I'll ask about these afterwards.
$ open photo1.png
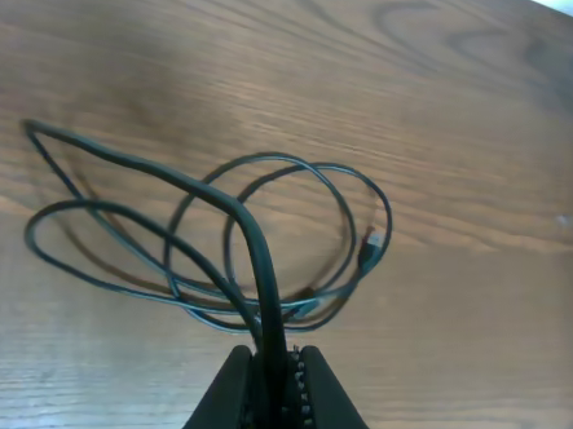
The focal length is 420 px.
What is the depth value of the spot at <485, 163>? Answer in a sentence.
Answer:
The distance between the lens and the spot at <485, 163> is 484mm.
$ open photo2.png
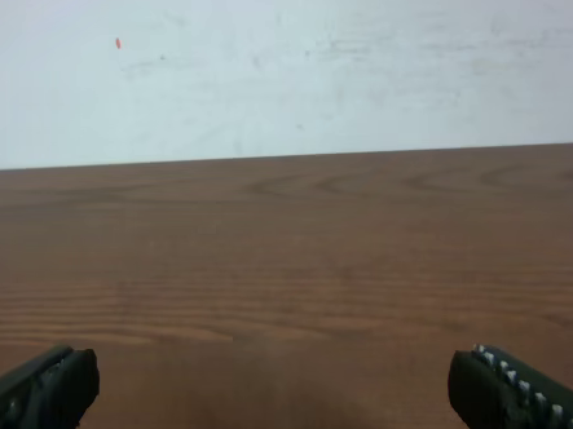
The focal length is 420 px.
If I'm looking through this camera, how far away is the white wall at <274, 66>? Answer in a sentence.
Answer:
The picture puts the white wall at <274, 66> at a depth of 560mm.
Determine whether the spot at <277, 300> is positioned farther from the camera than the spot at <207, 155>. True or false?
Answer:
False.
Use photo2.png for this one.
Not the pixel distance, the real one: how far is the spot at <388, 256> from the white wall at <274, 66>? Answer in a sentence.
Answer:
The white wall at <274, 66> lies at a distance from the spot at <388, 256> of about 305mm.
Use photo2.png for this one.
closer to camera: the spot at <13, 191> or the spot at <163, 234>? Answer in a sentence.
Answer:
Comparing how far the spot at <13, 191> and the spot at <163, 234> are from the camera, the nearer is the spot at <163, 234>.
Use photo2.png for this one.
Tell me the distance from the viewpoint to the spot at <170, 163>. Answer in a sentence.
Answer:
Measured from the camera, the spot at <170, 163> is 615mm away.
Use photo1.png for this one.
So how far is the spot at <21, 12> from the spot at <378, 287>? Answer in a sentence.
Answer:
The distance separating the spot at <21, 12> and the spot at <378, 287> is roughly 372mm.
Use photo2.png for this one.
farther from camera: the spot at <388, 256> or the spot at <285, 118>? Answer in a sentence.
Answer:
Of the spot at <388, 256> and the spot at <285, 118>, the more distant from the viewpoint is the spot at <285, 118>.
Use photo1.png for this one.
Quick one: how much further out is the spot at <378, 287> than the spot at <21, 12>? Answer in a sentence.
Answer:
The depth gap between the spot at <21, 12> and the farther spot at <378, 287> is 80mm.
